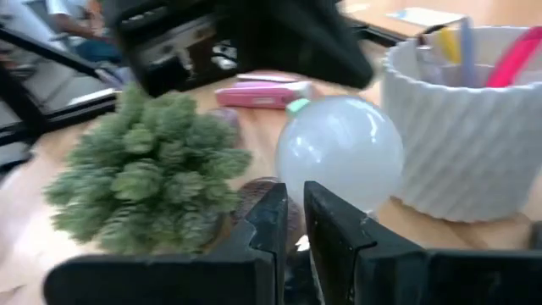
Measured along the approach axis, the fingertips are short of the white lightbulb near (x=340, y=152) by 17 mm.
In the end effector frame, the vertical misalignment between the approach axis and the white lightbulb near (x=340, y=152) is 13 mm up.
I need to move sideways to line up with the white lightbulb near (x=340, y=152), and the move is 19 mm right.
